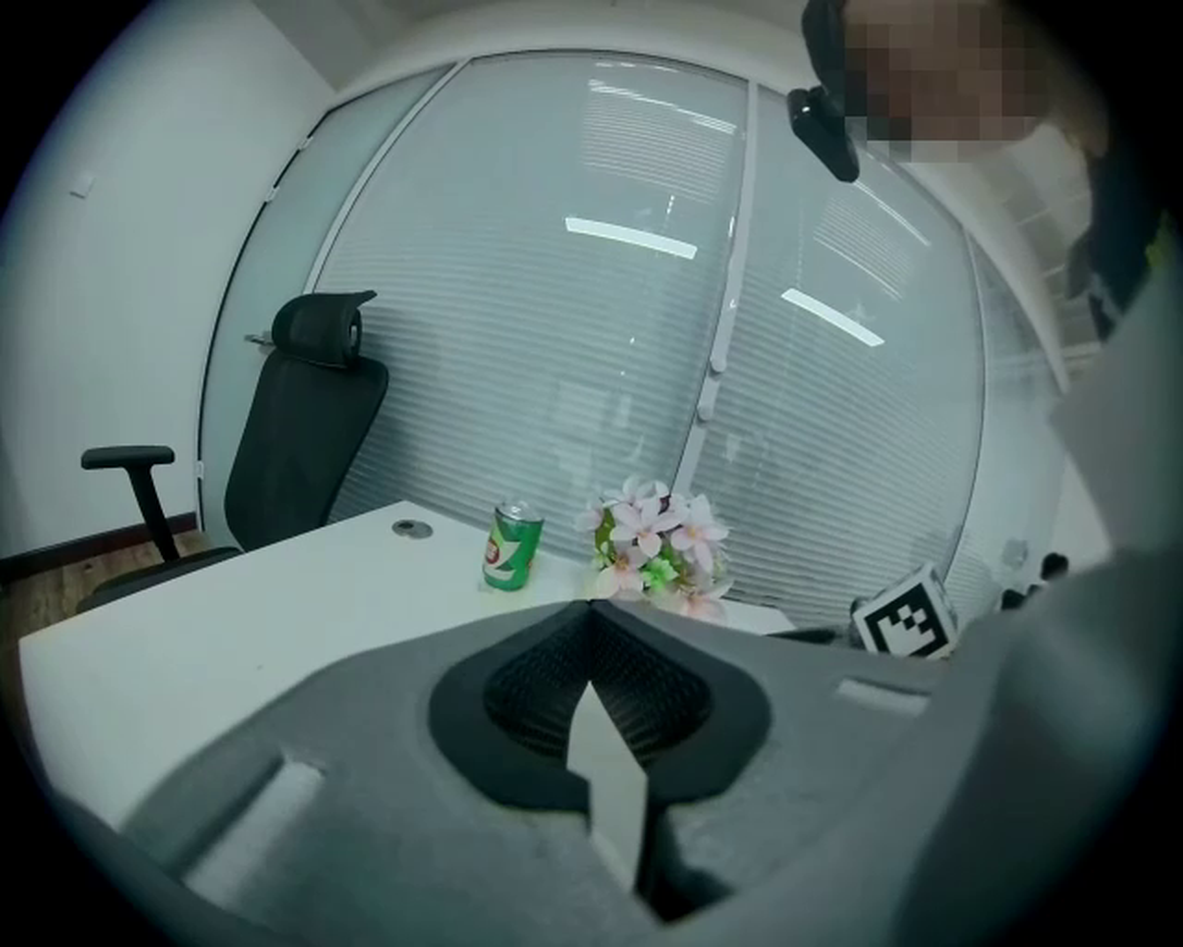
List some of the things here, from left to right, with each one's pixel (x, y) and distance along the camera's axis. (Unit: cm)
green soda can: [512, 544], 33.0 cm
pink flower bouquet: [651, 542], 25.4 cm

